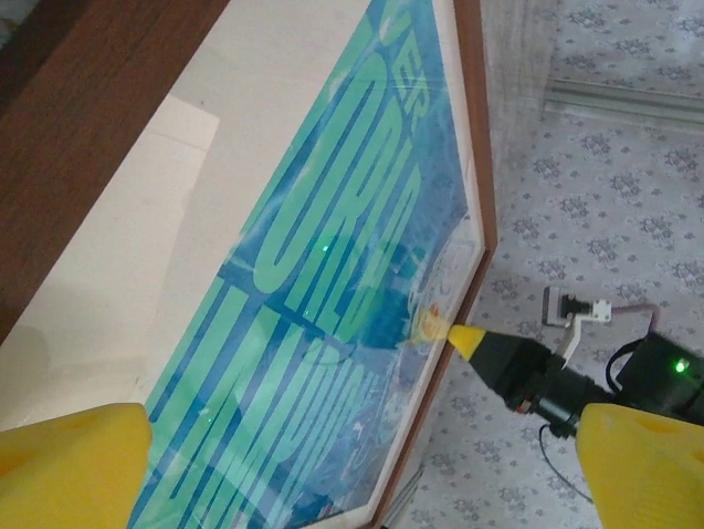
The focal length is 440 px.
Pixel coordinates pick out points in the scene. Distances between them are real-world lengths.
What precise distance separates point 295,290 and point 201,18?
0.377 ft

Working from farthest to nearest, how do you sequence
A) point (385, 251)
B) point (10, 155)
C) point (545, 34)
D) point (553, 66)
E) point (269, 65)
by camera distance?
point (553, 66) > point (545, 34) > point (385, 251) > point (269, 65) > point (10, 155)

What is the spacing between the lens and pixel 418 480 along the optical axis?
0.797 metres

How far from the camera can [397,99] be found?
0.218 metres

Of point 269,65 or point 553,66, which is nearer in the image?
point 269,65

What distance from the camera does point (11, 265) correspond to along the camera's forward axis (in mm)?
88

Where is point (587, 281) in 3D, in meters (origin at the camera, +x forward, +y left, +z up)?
(0.721, -0.396, -0.029)

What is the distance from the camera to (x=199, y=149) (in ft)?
0.408

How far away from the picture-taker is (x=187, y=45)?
10.6 cm

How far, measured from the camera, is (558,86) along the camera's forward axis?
28.87 inches

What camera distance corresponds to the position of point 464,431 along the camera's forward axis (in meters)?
0.779

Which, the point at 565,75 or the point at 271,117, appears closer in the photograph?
the point at 271,117

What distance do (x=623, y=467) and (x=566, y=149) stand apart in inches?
30.88

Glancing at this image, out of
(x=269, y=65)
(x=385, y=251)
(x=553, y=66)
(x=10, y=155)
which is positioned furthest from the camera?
(x=553, y=66)

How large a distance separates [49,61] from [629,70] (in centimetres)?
78.0

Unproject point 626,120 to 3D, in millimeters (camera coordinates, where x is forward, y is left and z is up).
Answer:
(716, -461, 243)

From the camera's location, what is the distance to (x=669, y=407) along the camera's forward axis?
365 millimetres

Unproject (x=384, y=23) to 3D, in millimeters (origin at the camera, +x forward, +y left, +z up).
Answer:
(185, -14, 103)

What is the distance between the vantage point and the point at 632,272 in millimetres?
694

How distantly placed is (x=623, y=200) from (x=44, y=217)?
810 millimetres

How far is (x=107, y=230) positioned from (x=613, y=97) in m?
0.821

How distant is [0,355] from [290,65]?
0.116 metres

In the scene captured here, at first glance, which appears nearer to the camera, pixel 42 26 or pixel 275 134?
pixel 42 26
